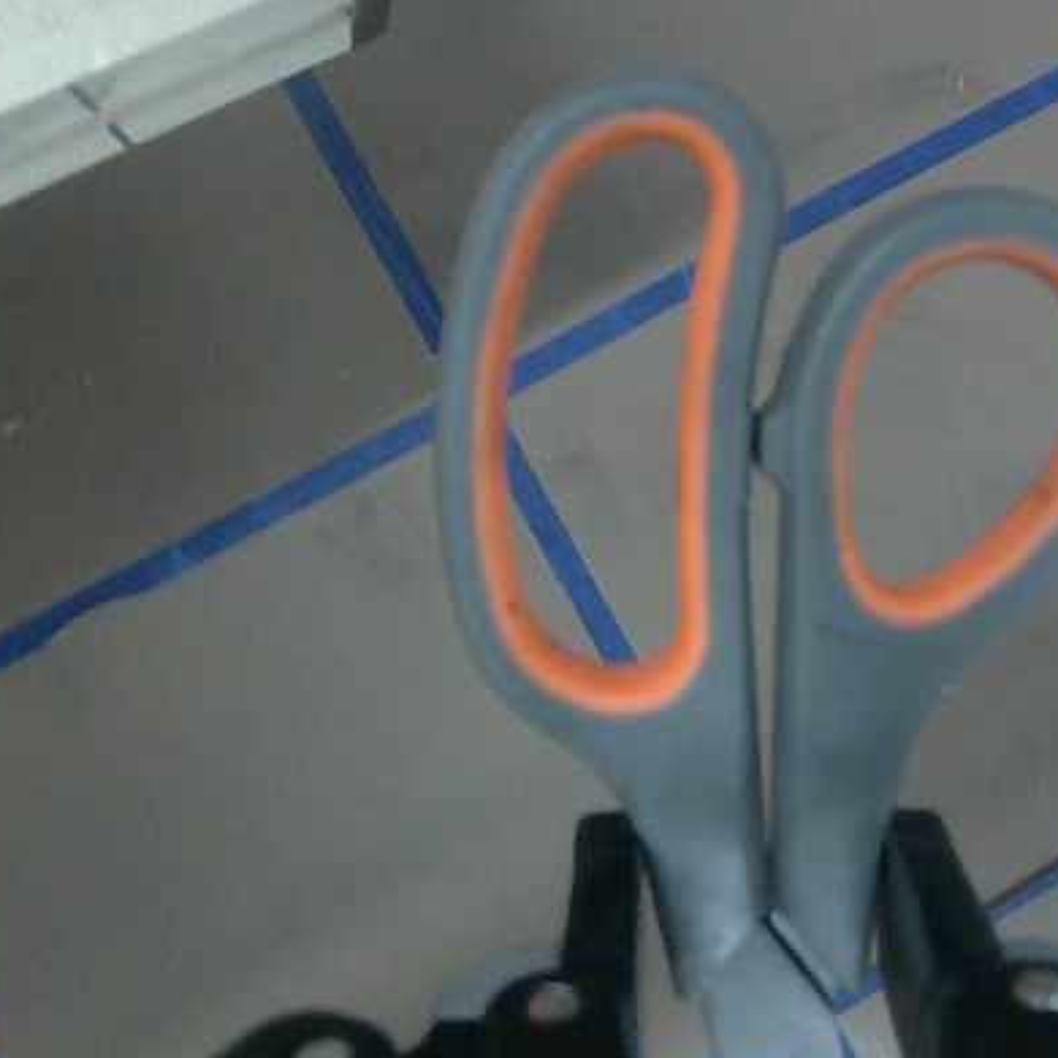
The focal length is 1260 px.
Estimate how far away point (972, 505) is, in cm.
42.1
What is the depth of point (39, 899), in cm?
39.5
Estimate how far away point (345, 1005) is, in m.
0.411
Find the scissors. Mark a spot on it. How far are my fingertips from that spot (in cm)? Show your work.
Where the fingertips would meet: at (758, 887), depth ≈ 16.0 cm
Scissors: at (763, 896), depth ≈ 14.7 cm
Forward = object depth - fingertip depth = 14.7 - 16.0 = -1.3 cm
Right of the fingertips ≈ 0.0 cm
Down from the fingertips ≈ -0.4 cm
Total distance = sqrt(forward^2 + right^2 + down^2) = sqrt((-1.3)^2 + 0.0^2 + (-0.4)^2) = 1.4 cm
